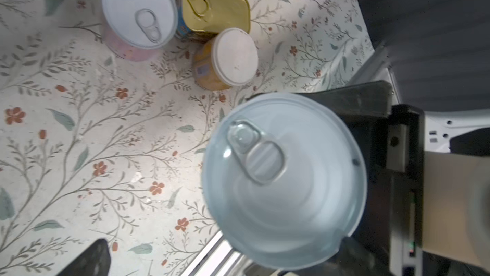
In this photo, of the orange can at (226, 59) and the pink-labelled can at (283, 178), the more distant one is the orange can.
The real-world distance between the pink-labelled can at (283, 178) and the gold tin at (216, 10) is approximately 248 millimeters.
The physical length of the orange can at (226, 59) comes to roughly 90 millimeters.
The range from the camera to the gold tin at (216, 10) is 298 millimeters.
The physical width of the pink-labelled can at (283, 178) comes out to 74 millimeters.
